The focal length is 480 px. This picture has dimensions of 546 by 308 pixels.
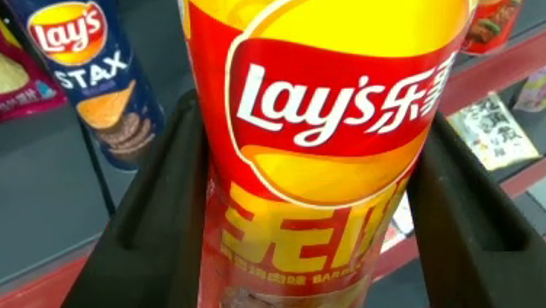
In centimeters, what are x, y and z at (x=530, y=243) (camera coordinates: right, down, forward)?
(4.2, 1.4, 7.7)

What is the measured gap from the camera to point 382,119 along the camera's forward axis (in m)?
0.077

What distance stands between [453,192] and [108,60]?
288mm

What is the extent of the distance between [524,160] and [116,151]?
2.431 ft

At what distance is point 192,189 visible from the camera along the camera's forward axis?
0.089 metres

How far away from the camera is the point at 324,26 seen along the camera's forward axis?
0.064m

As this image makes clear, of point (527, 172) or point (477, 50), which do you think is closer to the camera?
point (477, 50)

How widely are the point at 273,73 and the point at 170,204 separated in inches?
1.20

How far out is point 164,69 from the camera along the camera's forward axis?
0.475m

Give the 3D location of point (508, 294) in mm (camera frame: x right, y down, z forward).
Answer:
(35, 21, 70)

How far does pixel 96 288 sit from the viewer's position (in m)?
0.071

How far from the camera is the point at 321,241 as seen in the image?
0.101 meters

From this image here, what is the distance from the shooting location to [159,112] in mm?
406

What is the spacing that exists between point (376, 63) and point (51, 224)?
14.79 inches

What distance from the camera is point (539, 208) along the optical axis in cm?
118.5

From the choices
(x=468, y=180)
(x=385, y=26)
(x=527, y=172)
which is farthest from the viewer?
(x=527, y=172)

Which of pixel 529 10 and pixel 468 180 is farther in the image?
pixel 529 10
